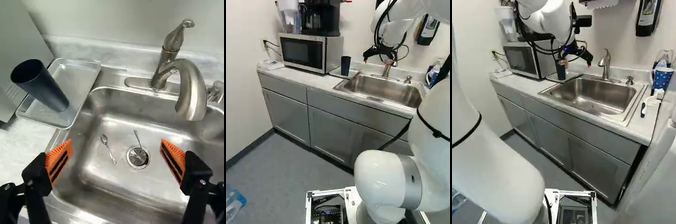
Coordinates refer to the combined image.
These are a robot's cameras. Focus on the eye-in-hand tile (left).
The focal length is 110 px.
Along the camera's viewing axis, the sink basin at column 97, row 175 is 50 cm out.
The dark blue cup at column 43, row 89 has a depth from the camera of 32 cm.
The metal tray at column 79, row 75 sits 51 cm from the camera.
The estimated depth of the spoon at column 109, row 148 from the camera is 56 cm.
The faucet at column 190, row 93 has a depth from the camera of 19 cm.
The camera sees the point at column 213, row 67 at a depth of 39 cm.
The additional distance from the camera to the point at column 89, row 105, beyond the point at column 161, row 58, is 14 cm.
